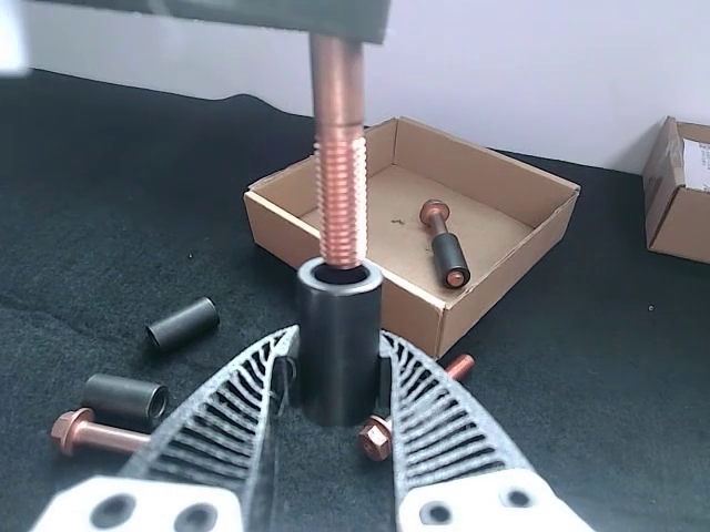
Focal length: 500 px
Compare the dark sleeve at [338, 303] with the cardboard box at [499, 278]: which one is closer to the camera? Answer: The dark sleeve is the nearer one.
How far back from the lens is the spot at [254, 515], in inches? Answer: Approximately 3.2 in.
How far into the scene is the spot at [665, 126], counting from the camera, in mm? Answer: The camera is 401 mm from the spot at [665, 126].
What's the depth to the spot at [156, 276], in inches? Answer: I'd say 12.5 in.
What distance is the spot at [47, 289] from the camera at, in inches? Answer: Approximately 12.1 in.
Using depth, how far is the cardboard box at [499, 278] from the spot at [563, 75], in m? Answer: Straight line: 0.223 m.
